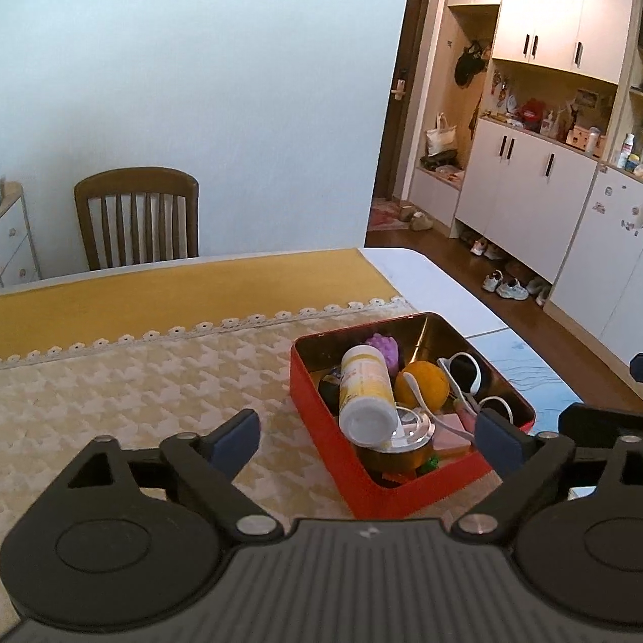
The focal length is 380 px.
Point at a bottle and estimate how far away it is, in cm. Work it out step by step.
Location: (367, 414)
Edges: (339, 402), (392, 390)
Size in pixels = √((392 − 339)² + (402 − 390)²) = 54 px
True size ≈ 4.2 cm
Distance from the camera = focal length × true size ÷ size in pixels = 380 × 4.2 ÷ 54 = 29.6 cm
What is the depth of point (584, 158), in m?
1.65
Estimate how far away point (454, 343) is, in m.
0.41
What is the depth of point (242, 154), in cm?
108.2
